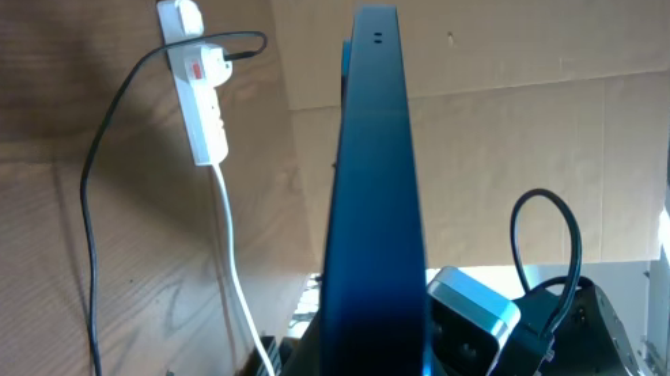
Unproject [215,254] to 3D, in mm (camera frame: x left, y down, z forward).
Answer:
(163, 91, 622)

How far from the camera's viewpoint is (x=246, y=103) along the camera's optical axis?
2.503 ft

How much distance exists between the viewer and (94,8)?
0.43 metres

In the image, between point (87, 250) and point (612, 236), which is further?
point (612, 236)

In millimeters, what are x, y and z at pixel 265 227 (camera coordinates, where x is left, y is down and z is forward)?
(124, 71, 813)

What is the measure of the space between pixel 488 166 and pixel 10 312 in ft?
2.68

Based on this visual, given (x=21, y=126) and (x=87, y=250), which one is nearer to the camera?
(x=21, y=126)

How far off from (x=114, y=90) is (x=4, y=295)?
0.21 metres

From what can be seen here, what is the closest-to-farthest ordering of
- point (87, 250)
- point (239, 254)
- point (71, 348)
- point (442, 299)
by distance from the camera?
point (442, 299) → point (71, 348) → point (87, 250) → point (239, 254)

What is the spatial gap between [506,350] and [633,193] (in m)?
0.85

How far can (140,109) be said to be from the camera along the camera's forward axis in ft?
1.60

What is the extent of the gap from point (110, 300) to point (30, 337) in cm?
8.4

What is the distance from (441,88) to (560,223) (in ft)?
1.27

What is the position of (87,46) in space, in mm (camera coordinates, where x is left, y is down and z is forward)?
(229, -131, 419)

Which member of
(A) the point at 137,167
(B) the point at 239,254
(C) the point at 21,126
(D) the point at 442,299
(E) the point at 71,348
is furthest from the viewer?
(B) the point at 239,254

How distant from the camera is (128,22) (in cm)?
47.8

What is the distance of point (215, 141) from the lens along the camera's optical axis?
1.962 feet

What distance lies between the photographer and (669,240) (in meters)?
2.62

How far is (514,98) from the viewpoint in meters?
0.86

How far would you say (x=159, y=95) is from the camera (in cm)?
52.5

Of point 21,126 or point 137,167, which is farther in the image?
point 137,167

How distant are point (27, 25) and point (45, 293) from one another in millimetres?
212

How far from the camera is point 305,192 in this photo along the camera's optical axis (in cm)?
106.1
